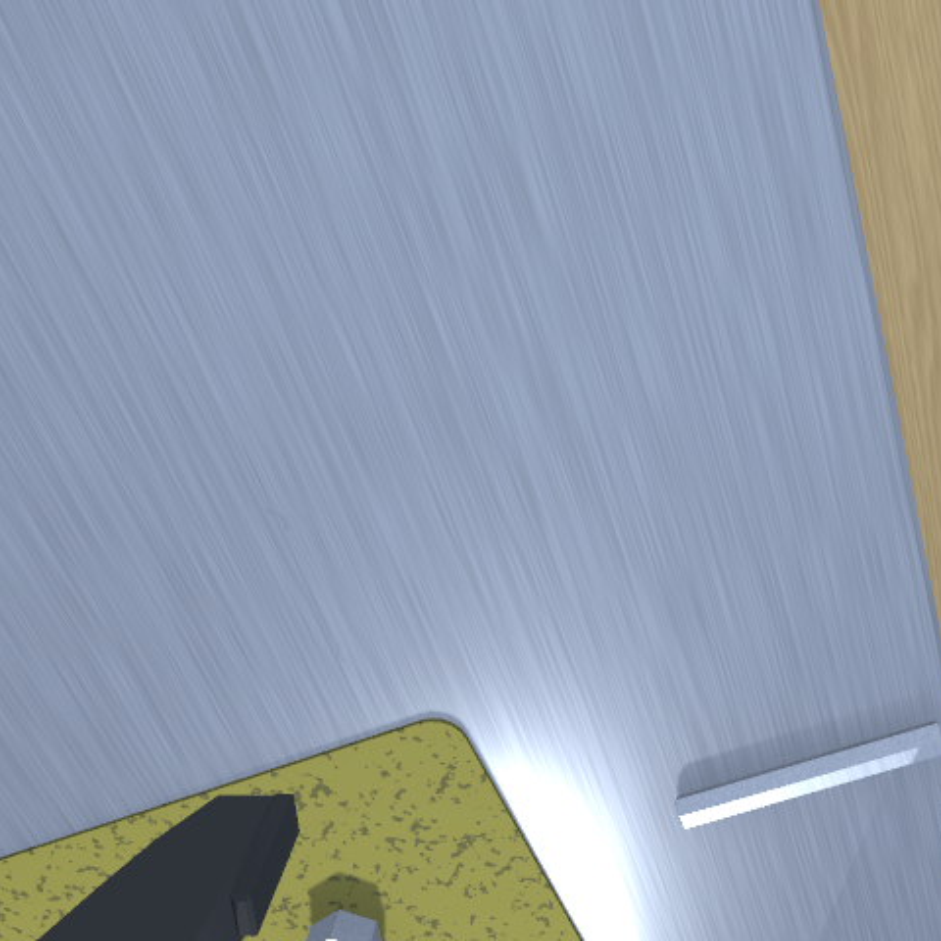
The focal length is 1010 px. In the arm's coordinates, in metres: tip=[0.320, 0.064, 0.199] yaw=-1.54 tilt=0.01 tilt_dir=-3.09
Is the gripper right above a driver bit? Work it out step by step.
Driver bit: pixel (812, 775)
Where the gripper would land: (620, 430)
Gap right in the image ≈ 0.049 m
Gap up in the image ≈ -0.092 m
Image right, in the arm's axes = (cos(yaw), sin(yaw)) = (cos(-1.54), sin(-1.54)) = (0.031, -1.000)
Image up, in the arm's axes = (-sin(yaw), cos(yaw)) = (1.000, 0.031)
Move = gap right × image right + gap up × image up = 0.049 × (0.031, -1.000) + (-0.092) × (1.000, 0.031) = (-0.090, -0.052) m
Goal = tip + move = (0.320, 0.064) + (-0.090, -0.052) = (0.230, 0.012) m
Length of the move = √((-0.090)² + (-0.052)²) = 0.104 m
Lined up (within 0.02 m)? 0.104 ≥ 0.02, so no
